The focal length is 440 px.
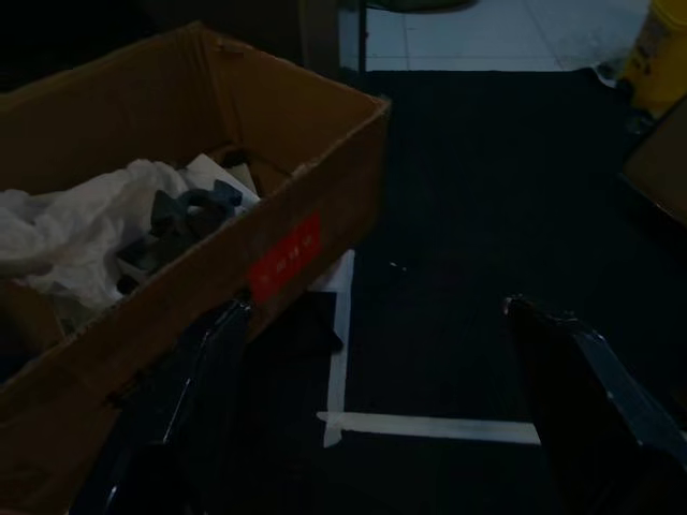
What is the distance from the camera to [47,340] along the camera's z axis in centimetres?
47.5

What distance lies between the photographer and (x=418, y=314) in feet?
3.043

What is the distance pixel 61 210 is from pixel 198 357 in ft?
1.355

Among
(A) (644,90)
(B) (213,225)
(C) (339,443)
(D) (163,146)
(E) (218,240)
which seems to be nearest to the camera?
(E) (218,240)

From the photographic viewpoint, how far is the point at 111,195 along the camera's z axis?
1.425ft

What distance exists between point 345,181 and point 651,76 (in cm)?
126.8

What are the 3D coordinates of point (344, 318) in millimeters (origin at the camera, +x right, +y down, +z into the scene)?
(-9, 134, 931)

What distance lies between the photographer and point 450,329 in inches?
35.50

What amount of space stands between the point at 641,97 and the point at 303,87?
1.244 m

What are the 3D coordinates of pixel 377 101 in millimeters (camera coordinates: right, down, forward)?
(30, -157, 451)

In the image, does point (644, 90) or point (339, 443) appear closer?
point (339, 443)

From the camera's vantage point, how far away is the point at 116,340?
0.969 ft

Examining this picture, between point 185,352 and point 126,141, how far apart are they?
0.578 meters

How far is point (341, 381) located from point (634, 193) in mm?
899

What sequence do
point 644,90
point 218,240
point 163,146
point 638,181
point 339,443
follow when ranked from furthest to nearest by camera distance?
point 644,90 > point 638,181 > point 339,443 > point 163,146 > point 218,240

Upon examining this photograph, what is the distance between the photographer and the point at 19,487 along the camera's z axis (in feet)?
0.960

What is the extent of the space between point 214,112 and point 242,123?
0.048 meters

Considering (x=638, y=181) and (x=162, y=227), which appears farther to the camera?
(x=638, y=181)

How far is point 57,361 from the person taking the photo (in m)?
0.263

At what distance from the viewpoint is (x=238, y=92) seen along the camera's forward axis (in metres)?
0.605

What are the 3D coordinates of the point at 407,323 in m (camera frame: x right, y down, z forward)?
(0.123, 0.143, 0.917)

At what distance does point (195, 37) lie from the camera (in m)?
0.578

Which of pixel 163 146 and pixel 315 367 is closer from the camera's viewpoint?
pixel 163 146
